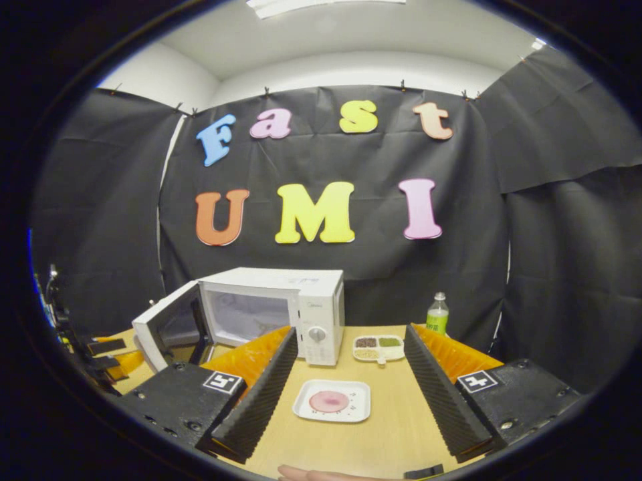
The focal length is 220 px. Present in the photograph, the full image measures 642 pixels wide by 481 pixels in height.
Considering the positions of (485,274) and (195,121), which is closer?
(485,274)

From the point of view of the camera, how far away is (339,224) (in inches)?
34.27

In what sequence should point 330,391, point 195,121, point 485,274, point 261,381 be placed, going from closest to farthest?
point 261,381 < point 330,391 < point 485,274 < point 195,121

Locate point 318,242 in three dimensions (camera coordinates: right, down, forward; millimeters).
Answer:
(-10, 8, 883)

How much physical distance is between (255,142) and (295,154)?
0.765 ft

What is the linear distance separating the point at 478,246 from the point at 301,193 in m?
0.808

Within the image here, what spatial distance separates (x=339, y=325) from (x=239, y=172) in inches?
33.37

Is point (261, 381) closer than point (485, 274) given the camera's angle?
Yes

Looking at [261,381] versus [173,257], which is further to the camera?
[173,257]

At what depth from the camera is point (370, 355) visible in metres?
0.516

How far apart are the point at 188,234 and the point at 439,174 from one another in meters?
1.196

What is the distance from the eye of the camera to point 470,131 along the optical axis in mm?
738

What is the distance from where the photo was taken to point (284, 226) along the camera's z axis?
2.956ft

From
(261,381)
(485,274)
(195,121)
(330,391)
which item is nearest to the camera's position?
(261,381)

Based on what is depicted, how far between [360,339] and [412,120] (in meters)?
1.097

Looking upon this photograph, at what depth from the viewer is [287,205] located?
2.958 ft

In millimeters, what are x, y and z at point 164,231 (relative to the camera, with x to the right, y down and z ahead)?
(-817, -57, 896)

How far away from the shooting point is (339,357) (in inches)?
21.09

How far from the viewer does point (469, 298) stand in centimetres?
73.2

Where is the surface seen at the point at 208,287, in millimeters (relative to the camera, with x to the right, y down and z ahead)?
(-333, 152, 552)

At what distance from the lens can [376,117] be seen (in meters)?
0.851

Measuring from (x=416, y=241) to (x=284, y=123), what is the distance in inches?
34.70

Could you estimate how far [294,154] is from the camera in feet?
2.964
